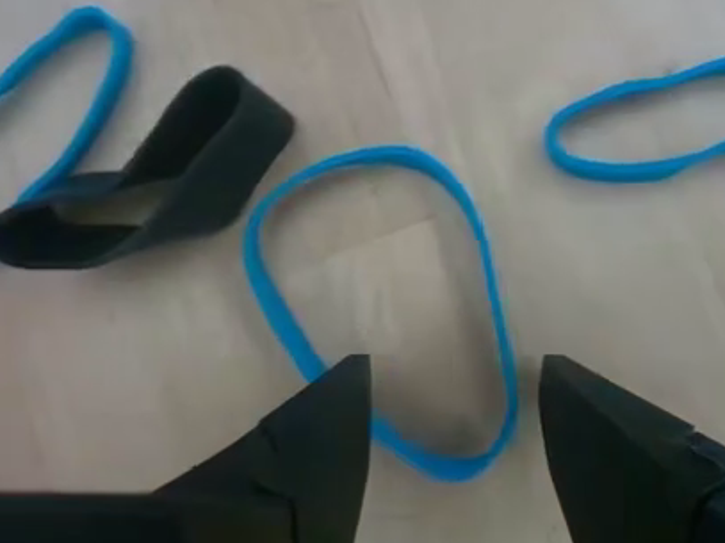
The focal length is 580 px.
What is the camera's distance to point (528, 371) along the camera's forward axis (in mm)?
111

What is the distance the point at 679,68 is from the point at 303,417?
0.10 meters

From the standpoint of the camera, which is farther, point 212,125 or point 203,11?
point 203,11

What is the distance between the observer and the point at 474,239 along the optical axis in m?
0.11

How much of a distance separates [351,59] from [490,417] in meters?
0.08

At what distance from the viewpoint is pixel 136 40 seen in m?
0.13

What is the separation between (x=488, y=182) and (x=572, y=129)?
20 millimetres

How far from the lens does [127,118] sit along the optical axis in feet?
0.42

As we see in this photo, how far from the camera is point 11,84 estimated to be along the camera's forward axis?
5.09 inches

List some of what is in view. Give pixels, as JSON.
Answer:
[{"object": "blue rubber band", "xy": [382, 305]}]

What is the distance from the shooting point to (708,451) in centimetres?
6.6

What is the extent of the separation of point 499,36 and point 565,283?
0.05 m

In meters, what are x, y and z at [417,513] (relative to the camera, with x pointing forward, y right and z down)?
(0.111, 0.011, 0.047)

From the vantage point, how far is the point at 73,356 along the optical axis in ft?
0.41

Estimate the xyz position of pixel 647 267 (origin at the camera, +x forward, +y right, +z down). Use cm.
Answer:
(10.9, 5.6, -0.1)

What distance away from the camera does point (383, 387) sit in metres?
0.11
